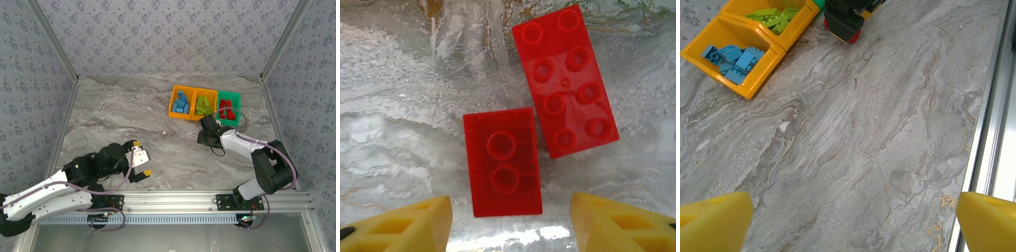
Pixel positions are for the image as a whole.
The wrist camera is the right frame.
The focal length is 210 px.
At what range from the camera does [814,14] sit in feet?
1.398

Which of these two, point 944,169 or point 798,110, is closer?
point 944,169

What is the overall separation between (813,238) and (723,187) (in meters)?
0.188

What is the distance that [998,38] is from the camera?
0.329 metres

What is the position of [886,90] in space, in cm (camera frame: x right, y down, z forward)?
(6.0, -5.9, 34.2)

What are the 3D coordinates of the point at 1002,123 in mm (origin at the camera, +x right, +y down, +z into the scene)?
(207, -4, 277)

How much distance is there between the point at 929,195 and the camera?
0.263m

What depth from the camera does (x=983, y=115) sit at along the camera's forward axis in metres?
0.289

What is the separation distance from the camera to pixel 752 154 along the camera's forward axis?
36.2 centimetres

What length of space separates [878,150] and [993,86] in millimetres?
196

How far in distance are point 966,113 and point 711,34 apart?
0.511 m

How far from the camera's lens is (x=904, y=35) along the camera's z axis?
37.9 centimetres

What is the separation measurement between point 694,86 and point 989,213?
606 millimetres

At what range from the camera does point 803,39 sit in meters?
0.449

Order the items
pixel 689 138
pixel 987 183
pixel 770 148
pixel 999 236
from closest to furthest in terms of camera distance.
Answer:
pixel 999 236 → pixel 987 183 → pixel 770 148 → pixel 689 138

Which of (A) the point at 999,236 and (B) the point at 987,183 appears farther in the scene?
(B) the point at 987,183

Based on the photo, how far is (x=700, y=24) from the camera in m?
0.586
